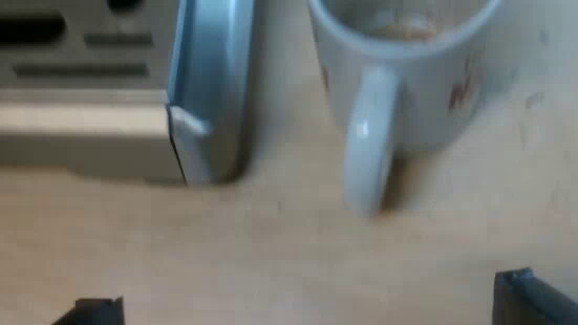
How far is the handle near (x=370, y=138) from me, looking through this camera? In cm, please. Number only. 25.3
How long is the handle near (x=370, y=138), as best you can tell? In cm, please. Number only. 6.5
